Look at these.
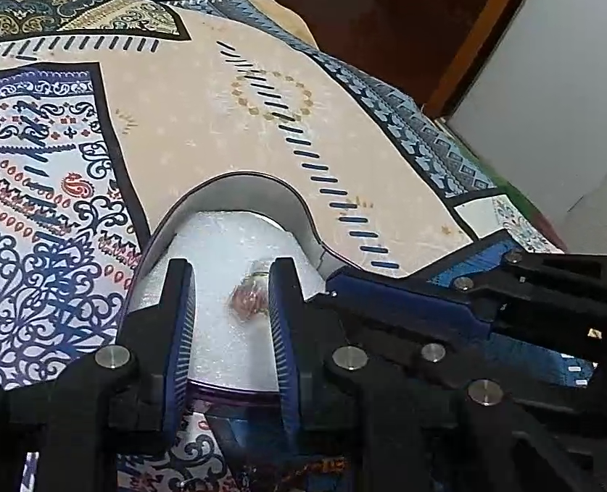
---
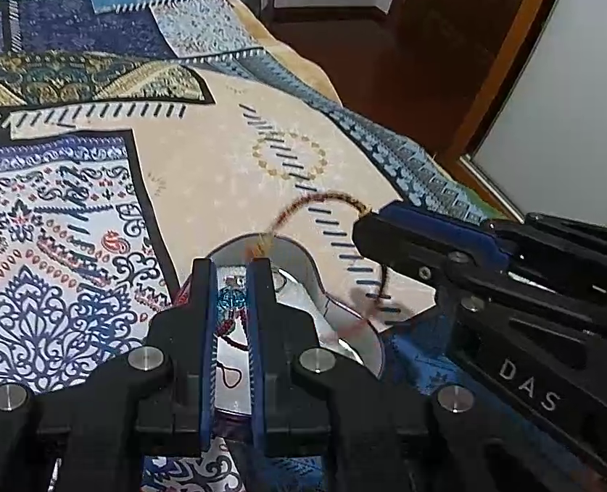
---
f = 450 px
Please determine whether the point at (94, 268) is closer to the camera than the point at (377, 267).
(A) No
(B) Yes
B

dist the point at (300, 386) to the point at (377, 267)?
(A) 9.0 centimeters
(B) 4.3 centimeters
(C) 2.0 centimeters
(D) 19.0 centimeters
D

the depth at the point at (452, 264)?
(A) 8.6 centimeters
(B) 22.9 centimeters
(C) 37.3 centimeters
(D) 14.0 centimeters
D

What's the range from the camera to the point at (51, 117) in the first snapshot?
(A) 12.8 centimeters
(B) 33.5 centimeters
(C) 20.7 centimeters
C

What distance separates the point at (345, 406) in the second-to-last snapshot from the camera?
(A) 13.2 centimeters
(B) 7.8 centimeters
B

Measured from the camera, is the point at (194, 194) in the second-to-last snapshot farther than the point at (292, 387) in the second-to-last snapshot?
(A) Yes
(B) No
A

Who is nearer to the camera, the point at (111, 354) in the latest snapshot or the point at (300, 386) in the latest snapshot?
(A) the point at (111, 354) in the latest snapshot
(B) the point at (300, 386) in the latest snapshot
B

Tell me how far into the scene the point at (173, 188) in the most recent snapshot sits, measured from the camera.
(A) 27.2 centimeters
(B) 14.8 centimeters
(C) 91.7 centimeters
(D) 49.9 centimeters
A

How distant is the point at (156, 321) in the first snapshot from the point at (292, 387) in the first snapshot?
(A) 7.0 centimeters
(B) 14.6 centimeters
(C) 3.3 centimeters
C

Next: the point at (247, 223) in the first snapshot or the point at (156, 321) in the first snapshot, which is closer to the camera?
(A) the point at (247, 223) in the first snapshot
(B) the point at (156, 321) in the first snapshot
B

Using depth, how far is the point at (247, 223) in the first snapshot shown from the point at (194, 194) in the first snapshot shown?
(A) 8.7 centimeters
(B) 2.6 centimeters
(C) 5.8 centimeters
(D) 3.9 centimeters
B

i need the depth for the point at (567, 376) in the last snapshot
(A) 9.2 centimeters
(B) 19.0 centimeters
A

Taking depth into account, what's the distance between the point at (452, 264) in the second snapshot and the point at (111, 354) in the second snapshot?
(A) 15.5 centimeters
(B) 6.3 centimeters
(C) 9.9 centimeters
A

